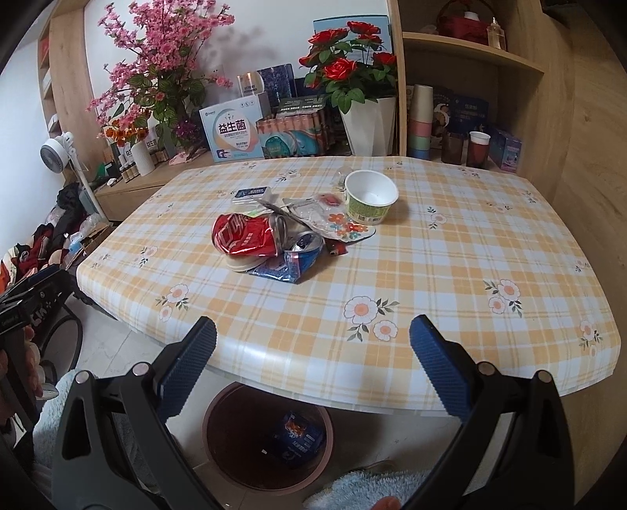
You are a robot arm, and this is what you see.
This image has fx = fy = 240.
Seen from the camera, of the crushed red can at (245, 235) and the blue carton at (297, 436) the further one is the blue carton.
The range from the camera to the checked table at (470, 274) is 11.1 inches.
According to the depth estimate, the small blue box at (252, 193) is 18.6 inches from the camera.
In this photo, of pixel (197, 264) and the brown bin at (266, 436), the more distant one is the brown bin at (266, 436).
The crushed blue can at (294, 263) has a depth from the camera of 11.9 inches.
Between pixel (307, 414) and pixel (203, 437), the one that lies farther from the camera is pixel (307, 414).
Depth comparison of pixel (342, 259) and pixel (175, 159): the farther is pixel (175, 159).
